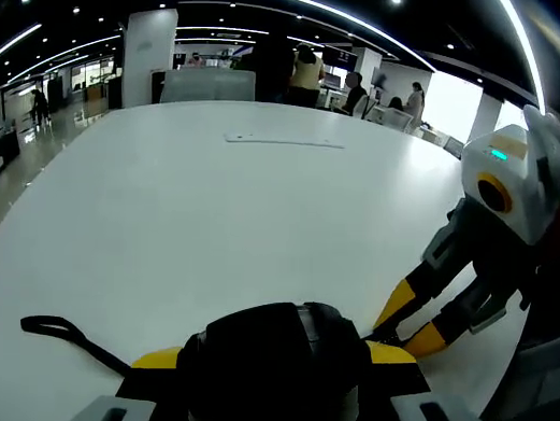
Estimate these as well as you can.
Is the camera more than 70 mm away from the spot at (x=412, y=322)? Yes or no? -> Yes.
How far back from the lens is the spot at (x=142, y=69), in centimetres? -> About 332.4 cm.
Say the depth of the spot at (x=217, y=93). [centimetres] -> About 104.2 cm.
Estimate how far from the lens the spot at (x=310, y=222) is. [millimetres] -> About 260 mm.
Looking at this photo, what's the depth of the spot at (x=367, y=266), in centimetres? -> About 21.4 cm.
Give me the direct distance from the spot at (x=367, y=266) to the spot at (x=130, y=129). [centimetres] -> About 66.3 cm.
